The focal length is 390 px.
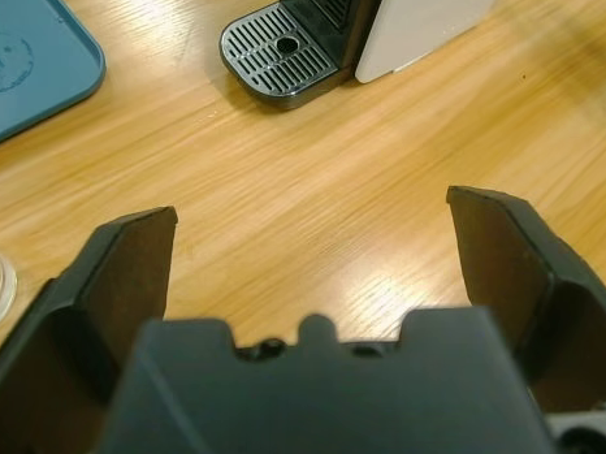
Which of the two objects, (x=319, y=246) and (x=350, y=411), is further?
(x=319, y=246)

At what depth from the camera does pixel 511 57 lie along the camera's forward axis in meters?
0.398

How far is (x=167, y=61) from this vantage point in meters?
0.327

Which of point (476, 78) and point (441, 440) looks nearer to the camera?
point (441, 440)

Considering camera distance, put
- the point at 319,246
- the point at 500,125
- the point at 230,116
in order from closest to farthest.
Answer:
1. the point at 319,246
2. the point at 230,116
3. the point at 500,125

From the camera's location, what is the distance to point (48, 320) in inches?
2.77

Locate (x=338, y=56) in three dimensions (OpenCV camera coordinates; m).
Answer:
(0.029, -0.137, 0.314)

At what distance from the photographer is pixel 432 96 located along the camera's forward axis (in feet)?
1.188

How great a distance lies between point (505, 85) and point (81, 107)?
381 mm

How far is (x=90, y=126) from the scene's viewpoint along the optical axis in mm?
295

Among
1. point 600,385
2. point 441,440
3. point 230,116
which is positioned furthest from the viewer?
point 230,116

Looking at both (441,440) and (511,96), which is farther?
(511,96)

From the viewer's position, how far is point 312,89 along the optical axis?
318mm

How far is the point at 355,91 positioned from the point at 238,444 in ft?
1.126

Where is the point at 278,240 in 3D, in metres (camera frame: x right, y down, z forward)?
(-0.018, 0.010, 0.288)

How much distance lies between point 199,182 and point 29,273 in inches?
4.95

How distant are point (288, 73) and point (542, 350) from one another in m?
0.282

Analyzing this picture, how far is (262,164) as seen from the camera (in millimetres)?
308

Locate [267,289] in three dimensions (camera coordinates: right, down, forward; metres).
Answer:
(-0.025, 0.044, 0.273)

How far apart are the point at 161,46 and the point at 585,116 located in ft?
1.342

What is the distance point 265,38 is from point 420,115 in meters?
0.150

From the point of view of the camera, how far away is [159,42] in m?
0.333

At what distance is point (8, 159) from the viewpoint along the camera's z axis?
0.904 feet
